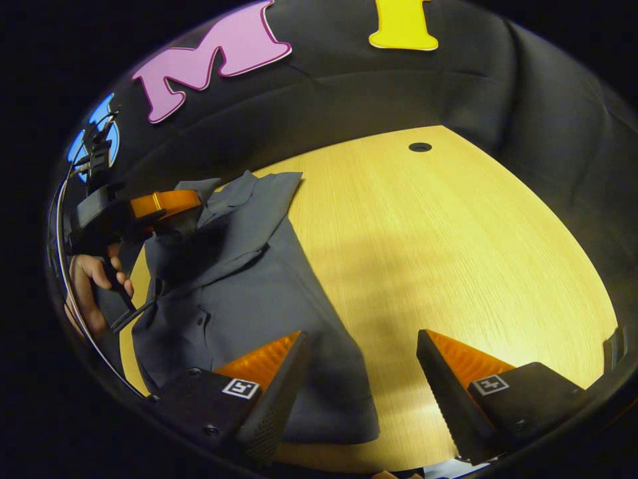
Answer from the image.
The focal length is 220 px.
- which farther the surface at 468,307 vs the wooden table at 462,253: the wooden table at 462,253
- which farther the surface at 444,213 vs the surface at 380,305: the surface at 444,213
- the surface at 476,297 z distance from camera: 18.1cm
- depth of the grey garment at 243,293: 29.7cm
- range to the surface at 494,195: 25.5cm
